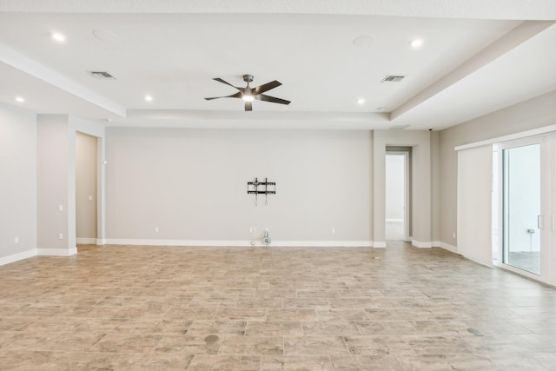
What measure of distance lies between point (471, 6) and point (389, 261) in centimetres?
441

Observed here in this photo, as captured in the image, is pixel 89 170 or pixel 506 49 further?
pixel 89 170

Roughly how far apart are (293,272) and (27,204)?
5497 mm

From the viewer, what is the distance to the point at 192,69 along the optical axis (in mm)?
3662

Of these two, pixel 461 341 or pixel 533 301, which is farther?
pixel 533 301

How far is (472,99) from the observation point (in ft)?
13.8

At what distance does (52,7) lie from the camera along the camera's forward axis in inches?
80.8

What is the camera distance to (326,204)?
664cm

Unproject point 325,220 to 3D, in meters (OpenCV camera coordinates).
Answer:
(1.18, 0.86, 6.62)

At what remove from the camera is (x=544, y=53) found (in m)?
2.74

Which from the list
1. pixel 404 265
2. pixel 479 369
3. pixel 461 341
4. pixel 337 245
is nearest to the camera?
pixel 479 369

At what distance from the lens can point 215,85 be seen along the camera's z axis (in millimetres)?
4203

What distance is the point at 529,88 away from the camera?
3.72 meters

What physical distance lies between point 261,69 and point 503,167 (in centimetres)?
476

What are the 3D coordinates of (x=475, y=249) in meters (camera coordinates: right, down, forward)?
(3.99, 1.30, 5.38)

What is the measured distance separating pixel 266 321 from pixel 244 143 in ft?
15.0

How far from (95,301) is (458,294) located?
189 inches

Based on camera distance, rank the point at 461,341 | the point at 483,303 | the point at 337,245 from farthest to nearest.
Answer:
the point at 337,245 > the point at 483,303 > the point at 461,341

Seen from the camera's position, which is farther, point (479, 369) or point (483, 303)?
point (483, 303)

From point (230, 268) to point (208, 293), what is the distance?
43.8 inches

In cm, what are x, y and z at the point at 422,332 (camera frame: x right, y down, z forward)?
(147, 149, 271)

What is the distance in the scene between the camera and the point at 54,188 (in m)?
5.58

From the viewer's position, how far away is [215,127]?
6418mm
